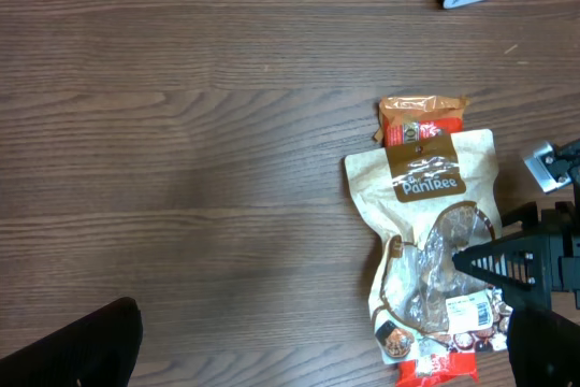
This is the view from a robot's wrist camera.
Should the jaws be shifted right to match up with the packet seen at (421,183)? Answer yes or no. yes
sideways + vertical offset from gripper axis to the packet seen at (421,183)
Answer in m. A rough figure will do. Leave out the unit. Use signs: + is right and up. (0.11, -0.08)
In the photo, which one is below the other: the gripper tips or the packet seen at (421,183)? the gripper tips
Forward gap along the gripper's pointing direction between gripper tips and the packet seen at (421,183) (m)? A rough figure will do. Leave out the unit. 0.26
